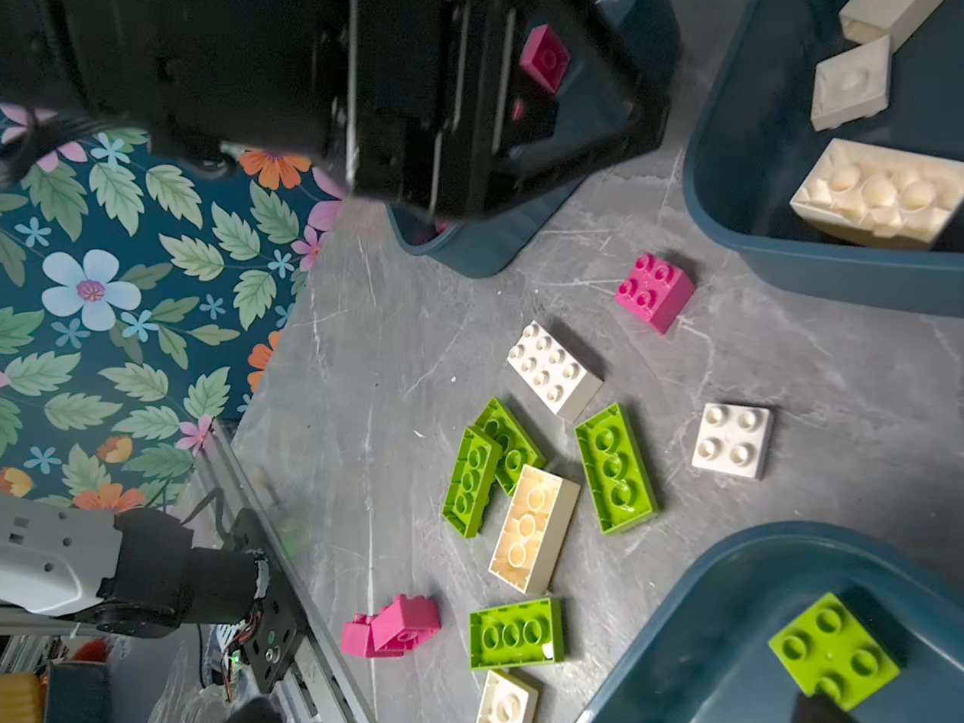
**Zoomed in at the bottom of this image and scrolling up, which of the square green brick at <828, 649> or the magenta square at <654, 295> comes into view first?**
the square green brick

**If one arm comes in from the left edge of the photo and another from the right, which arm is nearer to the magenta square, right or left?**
right

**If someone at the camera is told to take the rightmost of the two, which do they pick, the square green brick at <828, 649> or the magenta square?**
the square green brick

